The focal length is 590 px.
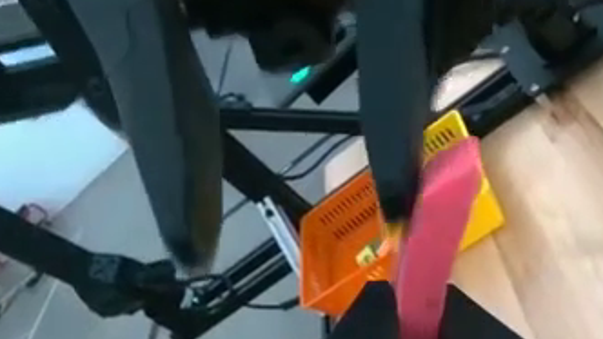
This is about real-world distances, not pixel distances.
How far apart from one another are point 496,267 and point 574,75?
0.792 ft

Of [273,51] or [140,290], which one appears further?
[140,290]

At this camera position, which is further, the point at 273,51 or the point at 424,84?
the point at 273,51

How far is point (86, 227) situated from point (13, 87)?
5219 mm

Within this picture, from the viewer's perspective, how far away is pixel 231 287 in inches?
32.23

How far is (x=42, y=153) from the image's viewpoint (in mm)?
5051

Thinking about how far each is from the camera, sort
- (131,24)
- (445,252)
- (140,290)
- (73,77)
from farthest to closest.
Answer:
(140,290) → (73,77) → (131,24) → (445,252)

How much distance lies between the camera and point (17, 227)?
0.783 metres

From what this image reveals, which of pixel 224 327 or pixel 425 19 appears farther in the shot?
pixel 224 327

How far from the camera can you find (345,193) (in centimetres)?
69.4

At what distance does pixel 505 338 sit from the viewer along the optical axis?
7.7 centimetres

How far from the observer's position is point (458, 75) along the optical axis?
0.778 m

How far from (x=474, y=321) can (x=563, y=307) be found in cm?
40.7

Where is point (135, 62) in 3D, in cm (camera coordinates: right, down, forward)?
(-2.7, -1.8, 10.2)

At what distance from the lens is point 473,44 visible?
0.460ft

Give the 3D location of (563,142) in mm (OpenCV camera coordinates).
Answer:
(259, -27, 557)

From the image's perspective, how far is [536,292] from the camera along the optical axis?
1.528 feet

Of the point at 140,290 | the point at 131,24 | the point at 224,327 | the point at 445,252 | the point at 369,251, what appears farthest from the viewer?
the point at 224,327

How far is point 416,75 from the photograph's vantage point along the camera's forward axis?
90mm

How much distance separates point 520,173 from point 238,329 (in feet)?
6.369

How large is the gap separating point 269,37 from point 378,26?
0.238ft

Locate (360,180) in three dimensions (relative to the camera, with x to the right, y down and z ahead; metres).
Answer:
(0.070, 0.013, 0.682)

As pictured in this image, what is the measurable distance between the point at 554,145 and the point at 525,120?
65mm
